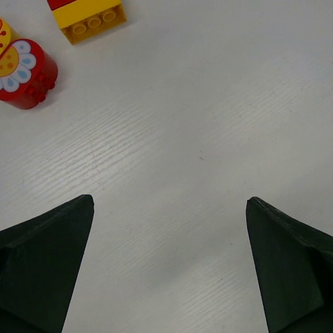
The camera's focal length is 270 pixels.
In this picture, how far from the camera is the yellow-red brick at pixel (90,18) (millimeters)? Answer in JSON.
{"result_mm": 265}
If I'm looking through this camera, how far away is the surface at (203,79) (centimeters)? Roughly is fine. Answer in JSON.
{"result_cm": 28}
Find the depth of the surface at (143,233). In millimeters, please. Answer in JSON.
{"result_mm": 274}
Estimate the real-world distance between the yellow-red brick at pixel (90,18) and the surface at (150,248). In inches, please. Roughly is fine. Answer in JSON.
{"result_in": 9}
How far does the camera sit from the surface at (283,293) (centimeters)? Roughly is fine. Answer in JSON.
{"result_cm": 9}
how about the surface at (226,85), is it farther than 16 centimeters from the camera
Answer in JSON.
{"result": true}
